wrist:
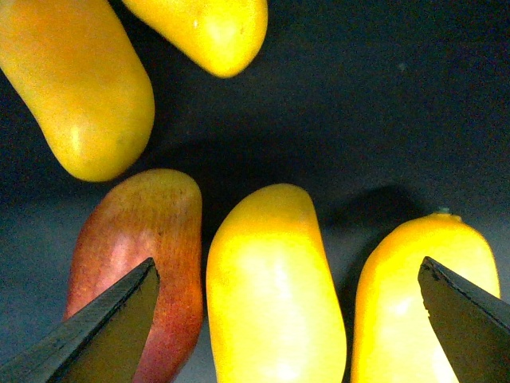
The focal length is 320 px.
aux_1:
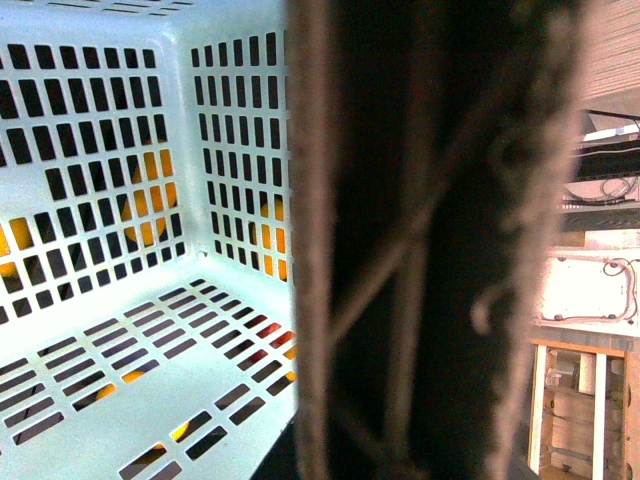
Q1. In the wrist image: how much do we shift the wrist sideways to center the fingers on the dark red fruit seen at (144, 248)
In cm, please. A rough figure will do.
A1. Probably 6 centimeters to the left.

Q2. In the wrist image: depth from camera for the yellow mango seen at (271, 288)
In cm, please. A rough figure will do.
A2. Estimated at 13 centimeters.

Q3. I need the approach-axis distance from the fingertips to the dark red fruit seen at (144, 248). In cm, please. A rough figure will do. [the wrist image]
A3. Around 3 centimeters to go.

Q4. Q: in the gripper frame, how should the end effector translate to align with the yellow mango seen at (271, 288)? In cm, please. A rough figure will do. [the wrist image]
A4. Move 0 centimeters to the left and 3 centimeters down.

